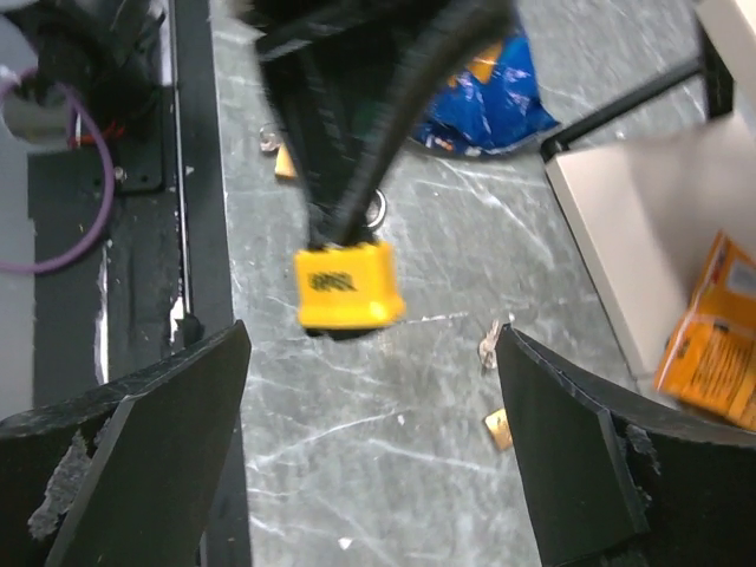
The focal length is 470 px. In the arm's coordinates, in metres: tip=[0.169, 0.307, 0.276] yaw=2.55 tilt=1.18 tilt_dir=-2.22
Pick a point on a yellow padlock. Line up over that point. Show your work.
Yellow padlock: at (347, 286)
Where the gripper would land: (339, 392)
Gap right in the image ≈ -0.005 m
Gap up in the image ≈ 0.031 m
Image right, in the arm's axes = (cos(yaw), sin(yaw)) = (cos(2.55), sin(2.55)) = (-0.830, 0.558)
Image up, in the arm's axes = (-sin(yaw), cos(yaw)) = (-0.558, -0.830)
Move = gap right × image right + gap up × image up = -0.005 × (-0.830, 0.558) + 0.031 × (-0.558, -0.830) = (-0.013, -0.029) m
Goal = tip + move = (0.169, 0.307) + (-0.013, -0.029) = (0.156, 0.278) m
Distance to move = √((-0.013)² + (-0.029)²) = 0.032 m
Already lined up (within 0.02 m)? 0.032 ≥ 0.02, so no
